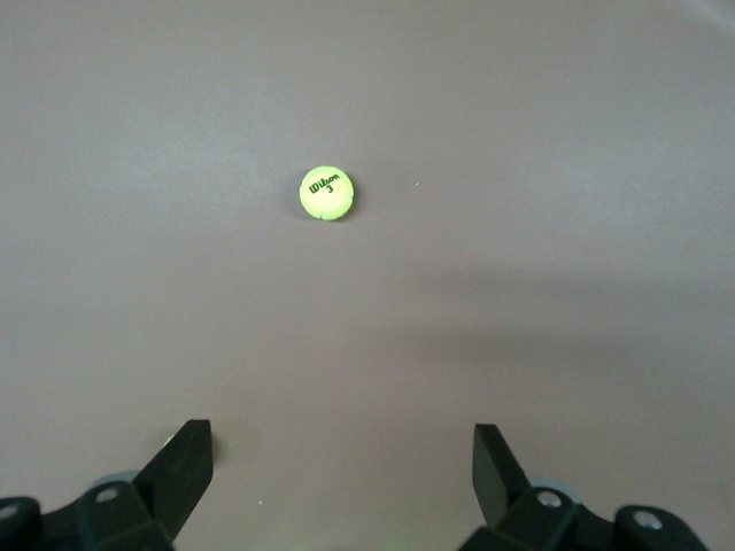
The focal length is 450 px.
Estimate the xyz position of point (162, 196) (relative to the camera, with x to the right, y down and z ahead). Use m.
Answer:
(-0.288, -0.115, 0.612)

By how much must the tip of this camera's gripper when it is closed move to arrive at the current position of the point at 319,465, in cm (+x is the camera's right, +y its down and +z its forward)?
(-6.8, 21.9, 51.0)

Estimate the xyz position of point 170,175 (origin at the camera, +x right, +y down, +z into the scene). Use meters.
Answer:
(-0.275, -0.145, 0.607)

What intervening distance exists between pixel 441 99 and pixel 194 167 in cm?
34.8

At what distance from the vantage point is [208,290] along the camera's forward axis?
632 millimetres

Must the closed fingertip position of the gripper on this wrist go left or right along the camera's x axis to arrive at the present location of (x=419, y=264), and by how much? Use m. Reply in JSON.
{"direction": "right", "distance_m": 0.079}

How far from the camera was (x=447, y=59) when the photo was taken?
1.937ft

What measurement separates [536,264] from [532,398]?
20.2 cm

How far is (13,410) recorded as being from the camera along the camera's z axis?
2.144 feet

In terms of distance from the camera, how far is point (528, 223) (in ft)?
2.048

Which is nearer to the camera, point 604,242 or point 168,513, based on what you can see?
point 168,513

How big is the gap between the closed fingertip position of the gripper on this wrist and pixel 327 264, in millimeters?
475

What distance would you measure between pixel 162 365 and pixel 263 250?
0.228 m

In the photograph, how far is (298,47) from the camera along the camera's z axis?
23.05 inches

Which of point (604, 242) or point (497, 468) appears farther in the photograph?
point (604, 242)

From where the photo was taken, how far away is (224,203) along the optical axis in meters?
0.614

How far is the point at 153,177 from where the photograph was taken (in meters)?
0.607

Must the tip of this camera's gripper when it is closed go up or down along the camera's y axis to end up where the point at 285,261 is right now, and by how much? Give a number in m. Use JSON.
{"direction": "up", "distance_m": 0.089}

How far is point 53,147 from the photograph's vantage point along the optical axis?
0.599 meters

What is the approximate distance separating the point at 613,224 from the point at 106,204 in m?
0.711

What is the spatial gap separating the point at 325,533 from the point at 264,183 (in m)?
0.541

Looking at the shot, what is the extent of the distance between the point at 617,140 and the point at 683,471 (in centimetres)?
51.5

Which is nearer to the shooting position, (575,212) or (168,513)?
(168,513)

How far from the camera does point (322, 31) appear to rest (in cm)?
58.3

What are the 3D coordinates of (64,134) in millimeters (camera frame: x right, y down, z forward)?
(-414, -197, 597)
